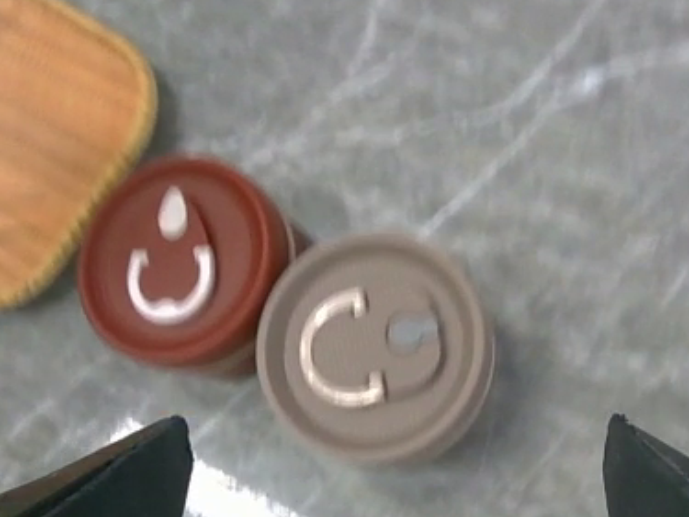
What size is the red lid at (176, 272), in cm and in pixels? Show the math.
Real size ≈ 11.0 cm
Edges: (139, 357), (224, 164)
Size in the image = √((224 - 139)² + (357 - 164)²) = 211 px
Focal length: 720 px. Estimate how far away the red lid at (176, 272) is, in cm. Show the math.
Depth = focal length × real size / size in the image = 720 × 11.0 / 211 = 37.5 cm
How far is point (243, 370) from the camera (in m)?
0.41
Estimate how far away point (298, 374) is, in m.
0.36
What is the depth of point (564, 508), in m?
0.38
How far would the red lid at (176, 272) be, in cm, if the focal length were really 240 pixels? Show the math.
Depth = focal length × real size / size in the image = 240 × 11.0 / 211 = 12.5 cm
